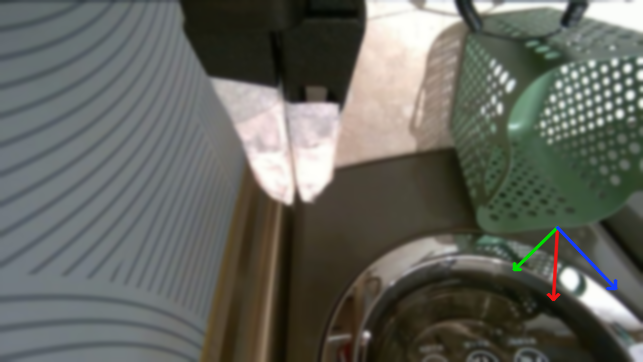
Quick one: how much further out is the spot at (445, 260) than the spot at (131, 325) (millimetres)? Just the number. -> 440
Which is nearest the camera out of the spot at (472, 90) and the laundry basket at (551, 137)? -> spot at (472, 90)
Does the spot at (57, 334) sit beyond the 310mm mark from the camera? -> No.
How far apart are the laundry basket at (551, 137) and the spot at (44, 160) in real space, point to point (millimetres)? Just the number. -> 939
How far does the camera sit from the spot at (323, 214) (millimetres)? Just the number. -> 843
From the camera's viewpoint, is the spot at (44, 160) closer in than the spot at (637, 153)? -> Yes.
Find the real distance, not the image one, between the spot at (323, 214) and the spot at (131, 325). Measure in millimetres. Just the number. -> 637
